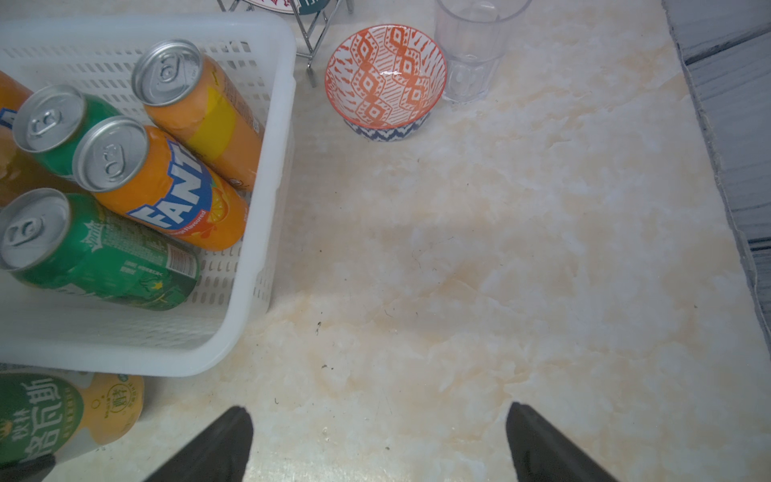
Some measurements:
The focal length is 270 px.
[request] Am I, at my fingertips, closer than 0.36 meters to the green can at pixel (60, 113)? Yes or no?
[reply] yes
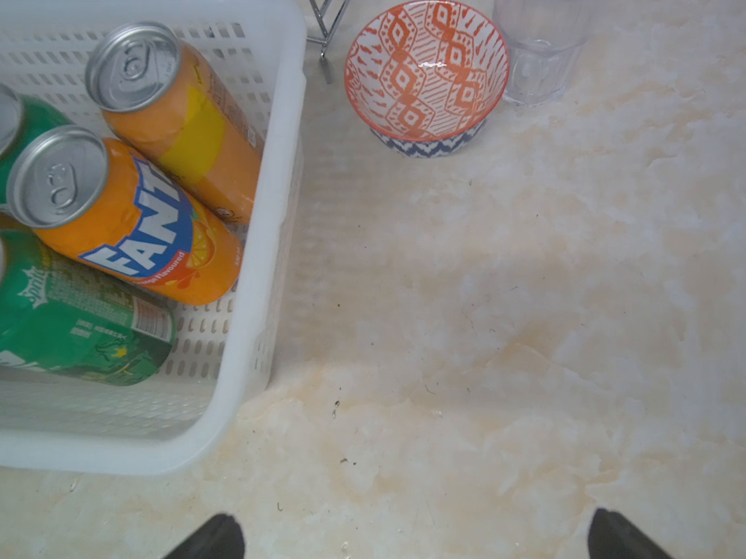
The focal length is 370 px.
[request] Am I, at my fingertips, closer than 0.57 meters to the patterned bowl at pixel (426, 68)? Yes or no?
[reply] yes
